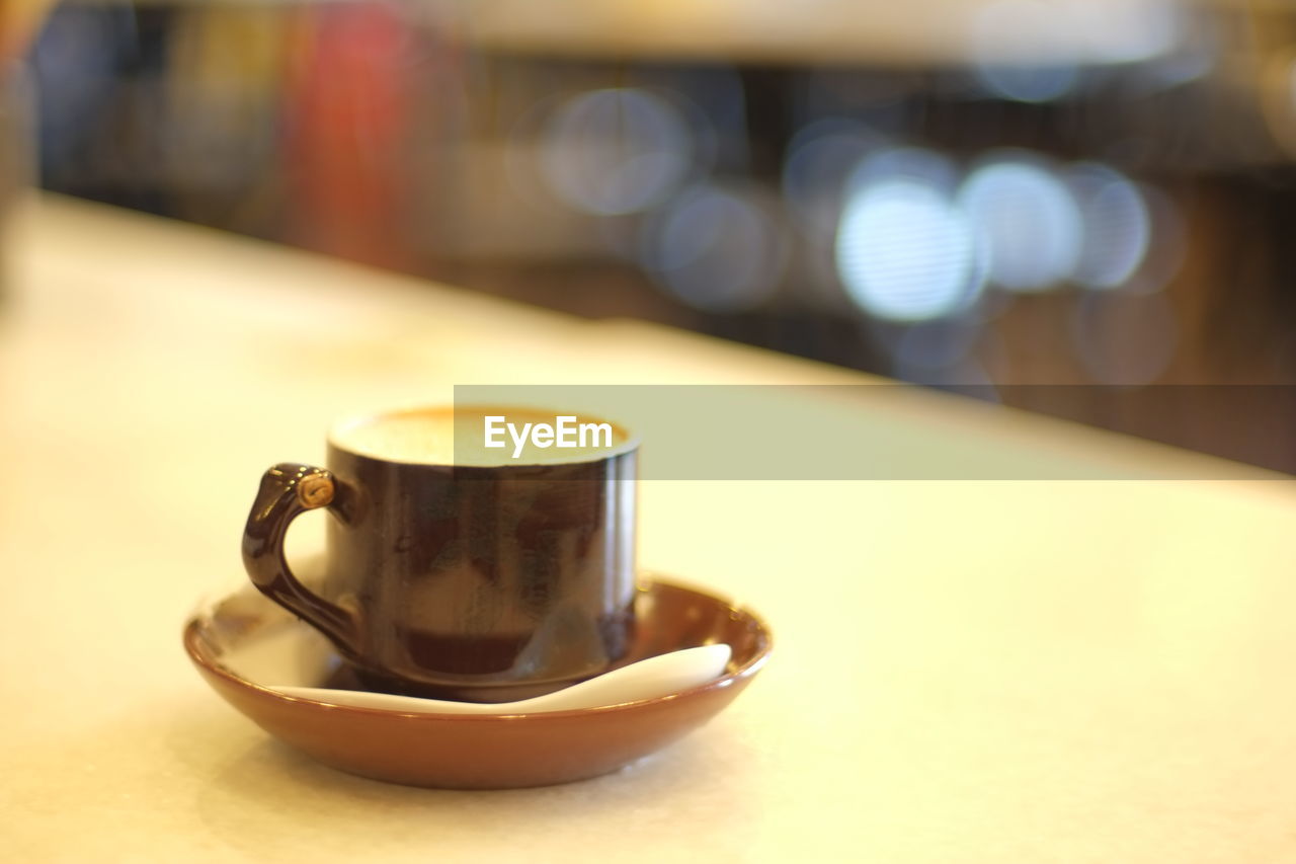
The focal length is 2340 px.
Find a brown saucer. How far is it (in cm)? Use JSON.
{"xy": [470, 742], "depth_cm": 55.3}
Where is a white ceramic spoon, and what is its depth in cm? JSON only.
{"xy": [561, 699], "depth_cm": 56.3}
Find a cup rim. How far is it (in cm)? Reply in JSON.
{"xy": [502, 409], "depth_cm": 63.4}
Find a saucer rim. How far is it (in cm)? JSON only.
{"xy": [536, 715], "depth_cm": 54.9}
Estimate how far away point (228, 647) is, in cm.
61.6
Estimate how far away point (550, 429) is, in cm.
61.8
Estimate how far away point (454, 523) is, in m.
0.580
